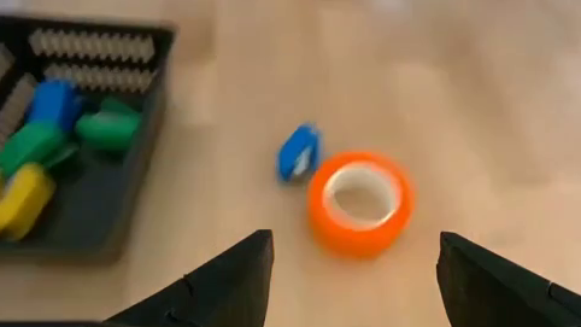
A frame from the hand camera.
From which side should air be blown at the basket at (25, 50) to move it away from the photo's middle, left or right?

right

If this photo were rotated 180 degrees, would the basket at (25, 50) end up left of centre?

no

